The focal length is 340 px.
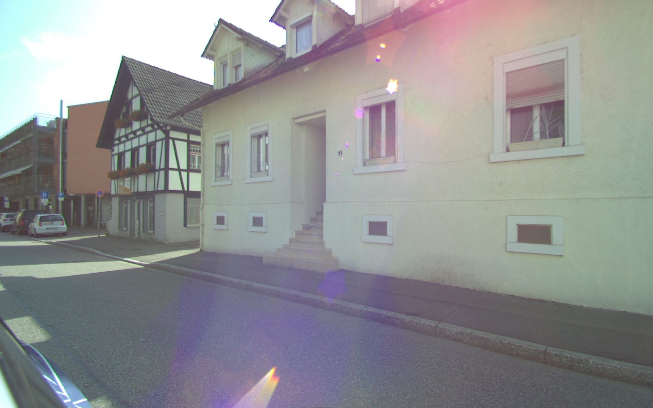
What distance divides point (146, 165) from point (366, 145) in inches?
497

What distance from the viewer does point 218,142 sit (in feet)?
39.6

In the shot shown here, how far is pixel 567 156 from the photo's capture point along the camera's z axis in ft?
17.6

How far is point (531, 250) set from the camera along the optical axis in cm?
555

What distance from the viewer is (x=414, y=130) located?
707 centimetres

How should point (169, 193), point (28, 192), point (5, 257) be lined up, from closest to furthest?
point (5, 257)
point (169, 193)
point (28, 192)

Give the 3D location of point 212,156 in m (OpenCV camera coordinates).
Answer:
(-3.98, -1.62, 12.35)

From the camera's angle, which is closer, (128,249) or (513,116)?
(513,116)

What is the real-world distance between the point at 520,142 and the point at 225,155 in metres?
9.75

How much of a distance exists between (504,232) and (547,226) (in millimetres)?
643

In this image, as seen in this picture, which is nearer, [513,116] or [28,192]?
[513,116]

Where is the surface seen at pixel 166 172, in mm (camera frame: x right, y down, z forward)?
(-7106, -1330, 15532)

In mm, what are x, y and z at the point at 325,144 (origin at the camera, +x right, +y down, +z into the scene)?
(131, -1772, 10603)

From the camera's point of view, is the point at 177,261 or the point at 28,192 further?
the point at 28,192

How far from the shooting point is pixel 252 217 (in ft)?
34.7

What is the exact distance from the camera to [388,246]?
7.39 meters

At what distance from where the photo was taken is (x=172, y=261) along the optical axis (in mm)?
10730

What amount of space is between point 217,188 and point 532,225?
966cm

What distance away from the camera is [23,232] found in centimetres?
2435

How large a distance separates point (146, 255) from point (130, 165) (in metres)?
8.02

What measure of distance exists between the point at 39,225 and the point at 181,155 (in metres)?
12.6

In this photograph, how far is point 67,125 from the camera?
3425 cm

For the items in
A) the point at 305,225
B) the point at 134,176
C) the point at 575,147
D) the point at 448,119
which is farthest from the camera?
the point at 134,176
